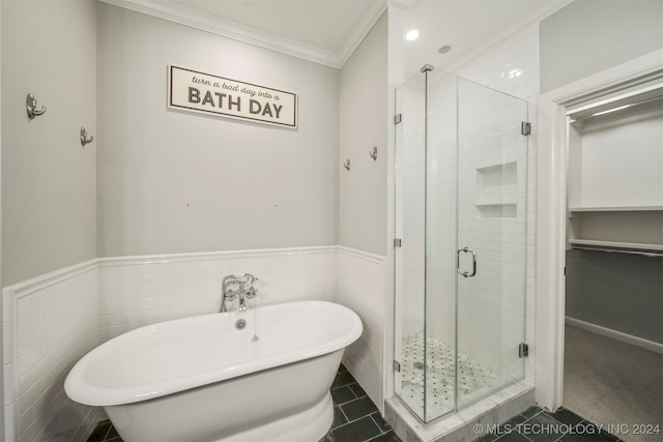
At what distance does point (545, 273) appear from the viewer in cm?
162

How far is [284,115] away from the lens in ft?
6.67

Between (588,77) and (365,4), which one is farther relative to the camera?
(365,4)

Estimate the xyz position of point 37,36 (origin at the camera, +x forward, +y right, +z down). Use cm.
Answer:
(107, -130, -82)

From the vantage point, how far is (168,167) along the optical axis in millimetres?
1712

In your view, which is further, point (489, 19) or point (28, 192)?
point (489, 19)

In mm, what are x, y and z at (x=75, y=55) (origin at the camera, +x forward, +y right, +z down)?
(1336, -1415, -915)

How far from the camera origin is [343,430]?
4.84ft

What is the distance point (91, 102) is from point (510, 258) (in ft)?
9.84

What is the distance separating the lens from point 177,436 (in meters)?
1.12

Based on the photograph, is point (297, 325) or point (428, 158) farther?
point (297, 325)

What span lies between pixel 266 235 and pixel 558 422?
2.33 m

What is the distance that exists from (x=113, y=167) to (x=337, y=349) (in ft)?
5.98

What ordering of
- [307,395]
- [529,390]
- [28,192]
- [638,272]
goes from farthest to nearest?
[638,272]
[529,390]
[307,395]
[28,192]

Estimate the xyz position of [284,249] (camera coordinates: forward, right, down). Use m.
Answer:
(2.05, -0.40, 0.25)

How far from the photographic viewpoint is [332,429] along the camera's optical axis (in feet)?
4.86

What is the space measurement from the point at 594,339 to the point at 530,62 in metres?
2.92

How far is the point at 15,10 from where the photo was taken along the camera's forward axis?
95 centimetres

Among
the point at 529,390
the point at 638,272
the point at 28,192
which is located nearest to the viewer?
the point at 28,192

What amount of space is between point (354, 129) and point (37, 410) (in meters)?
2.34

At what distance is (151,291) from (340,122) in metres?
2.00

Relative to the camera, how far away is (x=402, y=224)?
5.40 ft

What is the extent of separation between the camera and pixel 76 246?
134 centimetres
